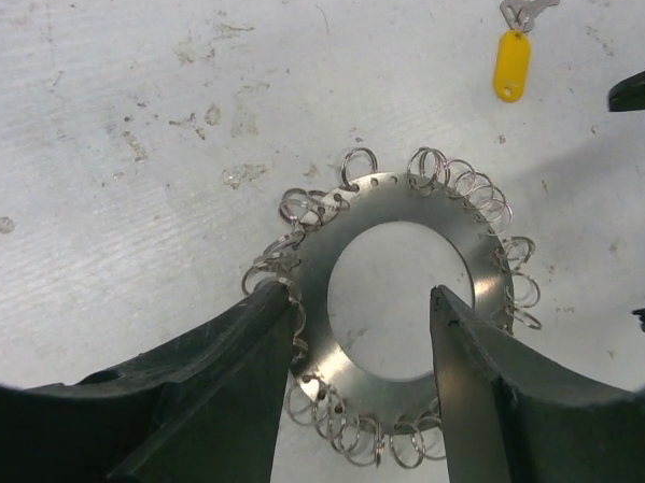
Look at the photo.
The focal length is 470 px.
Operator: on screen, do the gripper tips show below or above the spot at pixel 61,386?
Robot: Above
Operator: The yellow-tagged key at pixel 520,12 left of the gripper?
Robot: No
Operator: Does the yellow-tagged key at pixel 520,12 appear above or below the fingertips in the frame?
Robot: Above
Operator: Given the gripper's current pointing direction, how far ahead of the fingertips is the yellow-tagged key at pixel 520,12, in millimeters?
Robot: 227
